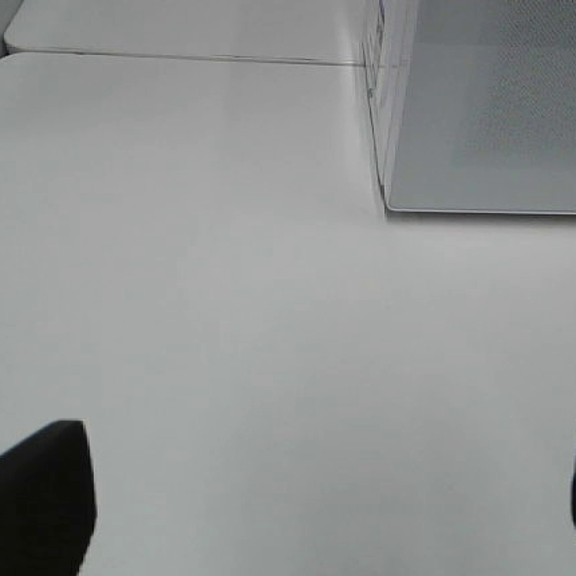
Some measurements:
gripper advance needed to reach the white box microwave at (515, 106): 0.364 m
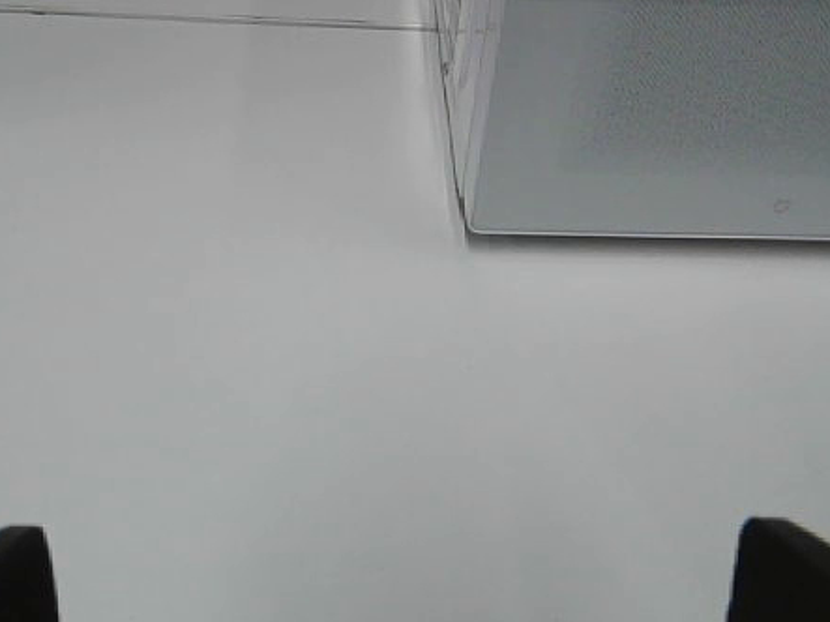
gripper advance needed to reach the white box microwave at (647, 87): 0.364 m
